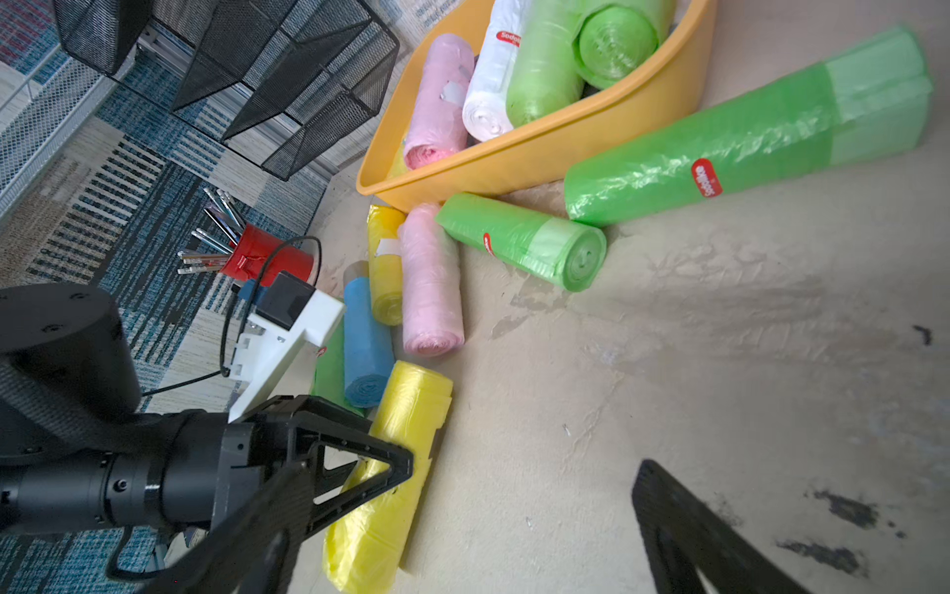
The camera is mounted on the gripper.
(1) If a cursor that belongs on the yellow roll at (x=384, y=219) sat on the green roll at (x=555, y=248) instead, which way would it be off, right or left?
Solution: Right.
(2) Seen from behind a backlit sign showing this photo, does the yellow roll at (x=384, y=219) appear to the right or left of the green roll at (x=555, y=248)?
Solution: Right.
(3) If the two were slid sideways, each keeping its distance from the camera, until they overlapped in the picture, which of the green roll at (x=555, y=248) or the yellow roll at (x=384, y=219) would be partly hidden?
Solution: The yellow roll.
